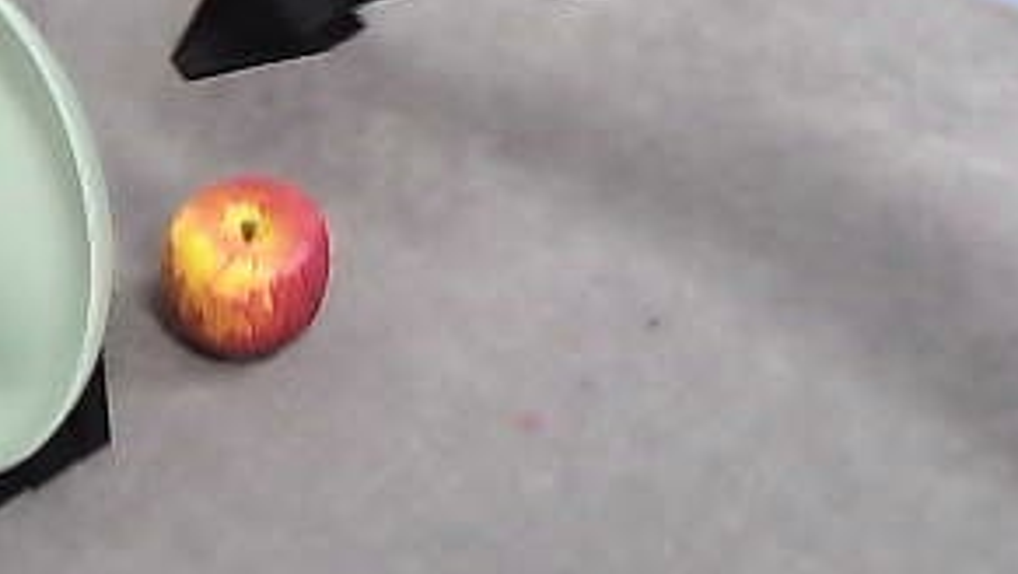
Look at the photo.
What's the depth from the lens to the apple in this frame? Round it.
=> That's 66 centimetres.
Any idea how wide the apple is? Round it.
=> 7 centimetres wide.
